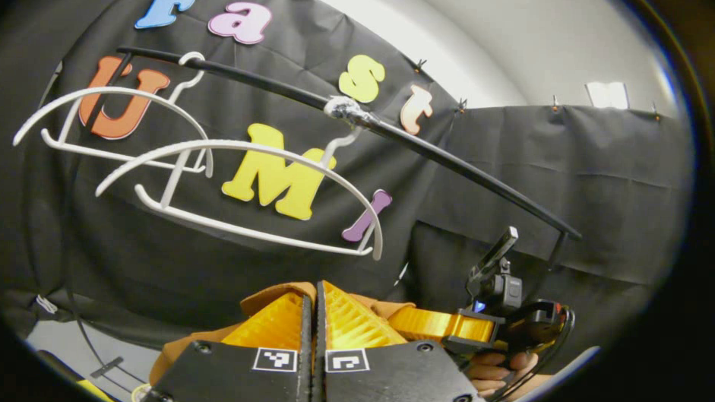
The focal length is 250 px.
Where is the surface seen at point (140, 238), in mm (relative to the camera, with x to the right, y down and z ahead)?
(-644, 157, 510)

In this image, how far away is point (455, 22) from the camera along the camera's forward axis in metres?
1.367

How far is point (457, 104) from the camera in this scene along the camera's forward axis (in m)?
1.020

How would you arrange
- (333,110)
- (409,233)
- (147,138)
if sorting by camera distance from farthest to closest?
(409,233), (147,138), (333,110)

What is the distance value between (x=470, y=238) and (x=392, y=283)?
44.9 cm

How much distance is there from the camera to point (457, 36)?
53.27 inches

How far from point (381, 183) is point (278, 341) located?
84.1 cm

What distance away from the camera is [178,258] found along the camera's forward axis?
0.592m

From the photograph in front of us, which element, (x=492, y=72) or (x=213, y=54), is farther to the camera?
(x=492, y=72)

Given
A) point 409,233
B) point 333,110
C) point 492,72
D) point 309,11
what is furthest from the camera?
point 492,72

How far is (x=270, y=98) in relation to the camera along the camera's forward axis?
2.087 feet

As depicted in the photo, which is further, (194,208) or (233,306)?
(233,306)

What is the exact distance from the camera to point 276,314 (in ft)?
0.315

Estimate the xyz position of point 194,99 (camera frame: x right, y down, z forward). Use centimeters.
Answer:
(-45.6, -32.5, 51.9)

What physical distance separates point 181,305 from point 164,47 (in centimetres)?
101.3

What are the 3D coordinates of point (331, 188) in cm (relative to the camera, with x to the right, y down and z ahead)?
(-8.4, -4.8, 79.1)

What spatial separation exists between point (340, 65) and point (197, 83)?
49.0cm

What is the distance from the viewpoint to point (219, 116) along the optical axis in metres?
0.571

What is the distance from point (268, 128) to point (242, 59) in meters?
0.274

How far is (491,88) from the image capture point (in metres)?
1.525

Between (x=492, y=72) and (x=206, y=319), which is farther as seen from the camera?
(x=492, y=72)

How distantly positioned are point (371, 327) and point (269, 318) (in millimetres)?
44

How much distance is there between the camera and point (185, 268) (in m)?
0.612
